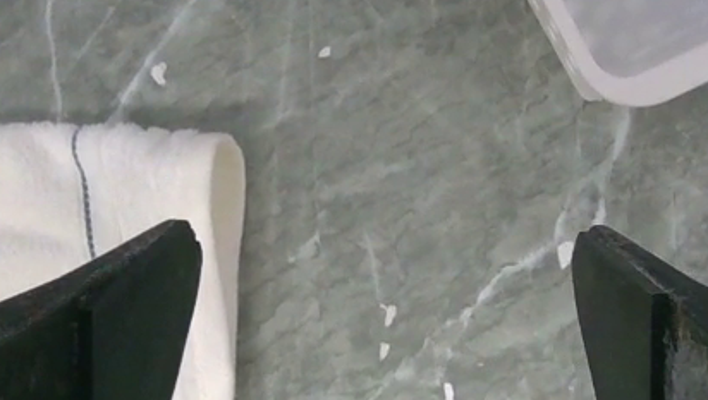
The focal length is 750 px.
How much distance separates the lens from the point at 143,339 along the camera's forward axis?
4.85 inches

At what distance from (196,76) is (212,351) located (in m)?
0.119

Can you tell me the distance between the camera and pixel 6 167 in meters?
0.352

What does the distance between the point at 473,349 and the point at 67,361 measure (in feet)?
0.769

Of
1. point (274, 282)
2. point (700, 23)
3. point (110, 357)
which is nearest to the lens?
point (110, 357)

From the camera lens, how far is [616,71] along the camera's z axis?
0.227 meters

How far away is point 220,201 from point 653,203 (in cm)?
18.0

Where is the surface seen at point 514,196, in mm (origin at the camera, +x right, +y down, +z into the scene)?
(68, -2, 309)

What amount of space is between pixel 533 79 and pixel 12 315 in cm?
24.7

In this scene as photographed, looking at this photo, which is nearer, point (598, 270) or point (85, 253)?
point (598, 270)

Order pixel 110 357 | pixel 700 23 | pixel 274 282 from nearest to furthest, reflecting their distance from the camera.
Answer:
pixel 110 357 → pixel 700 23 → pixel 274 282

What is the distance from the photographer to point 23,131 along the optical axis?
13.80 inches

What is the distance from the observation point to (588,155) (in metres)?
0.303

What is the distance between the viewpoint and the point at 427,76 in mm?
316

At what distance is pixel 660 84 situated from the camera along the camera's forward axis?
21.9 cm

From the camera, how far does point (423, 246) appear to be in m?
0.316

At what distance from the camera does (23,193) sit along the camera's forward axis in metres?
0.351

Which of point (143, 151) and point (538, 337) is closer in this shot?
point (538, 337)

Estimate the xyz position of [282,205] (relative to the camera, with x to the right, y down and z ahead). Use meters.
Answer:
(-0.030, 0.002, 0.328)

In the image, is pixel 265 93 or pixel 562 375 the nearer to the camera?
pixel 562 375

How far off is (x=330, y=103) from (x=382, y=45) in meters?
0.034

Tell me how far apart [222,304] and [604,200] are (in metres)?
0.165

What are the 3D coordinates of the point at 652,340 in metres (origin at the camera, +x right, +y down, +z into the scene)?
(0.039, 0.019, 0.097)
